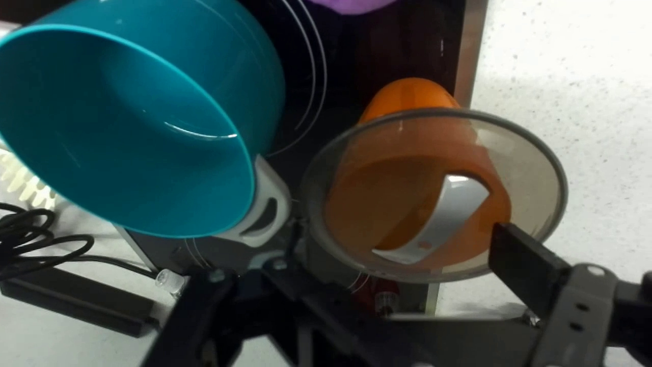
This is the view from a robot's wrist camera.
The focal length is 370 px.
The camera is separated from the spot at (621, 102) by 20.4 cm.
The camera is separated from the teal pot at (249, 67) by 16.2 cm.
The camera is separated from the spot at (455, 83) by 20.5 cm.
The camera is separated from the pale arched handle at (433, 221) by 14.9 cm.
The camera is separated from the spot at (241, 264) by 37.6 cm.
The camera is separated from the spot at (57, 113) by 18.5 cm.
